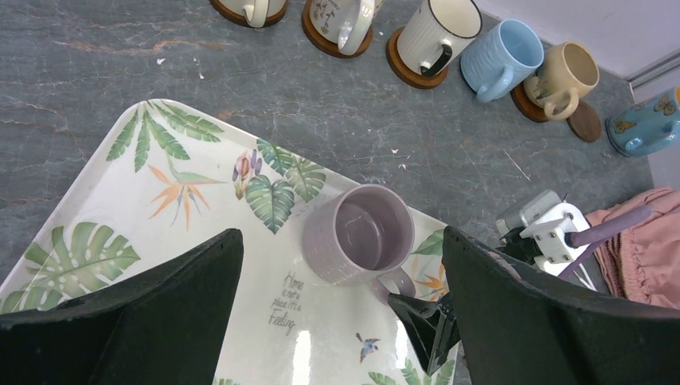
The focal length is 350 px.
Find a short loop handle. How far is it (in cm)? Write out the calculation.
Location: (428, 72)
Opposite edges: (424, 75), (450, 45)
Span in pixels = √((450 - 424)² + (75 - 45)²) = 40 px
Real span ≈ 5.2 cm
Distance = focal length · real span / span in pixels = 350 · 5.2 / 40 = 45.5 cm
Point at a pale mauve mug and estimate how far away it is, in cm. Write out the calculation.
Location: (360, 232)
Opposite edges: (302, 245), (413, 243)
Span in pixels = √((413 - 302)² + (245 - 243)²) = 111 px
Real span ≈ 12.2 cm
Distance = focal length · real span / span in pixels = 350 · 12.2 / 111 = 38.5 cm
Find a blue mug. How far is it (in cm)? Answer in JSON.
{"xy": [501, 58], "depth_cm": 51.4}
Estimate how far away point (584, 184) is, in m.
0.623
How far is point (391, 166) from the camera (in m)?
0.480
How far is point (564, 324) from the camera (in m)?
0.067
